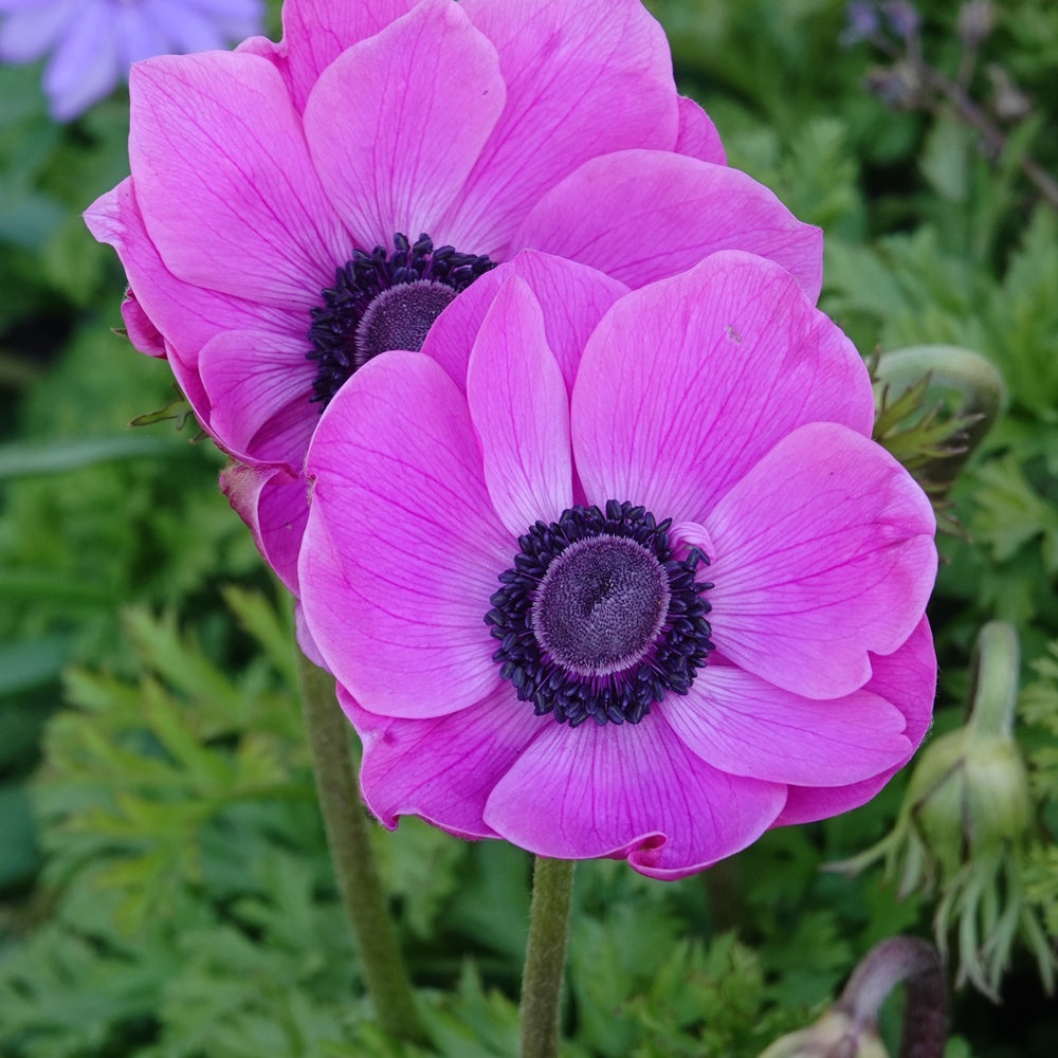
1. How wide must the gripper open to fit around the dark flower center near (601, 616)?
approximately 2.6 cm
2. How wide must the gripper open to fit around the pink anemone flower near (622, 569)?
approximately 6.9 cm
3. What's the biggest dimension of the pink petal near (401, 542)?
approximately 3.9 cm
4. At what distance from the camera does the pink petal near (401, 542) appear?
approximately 22.1 cm
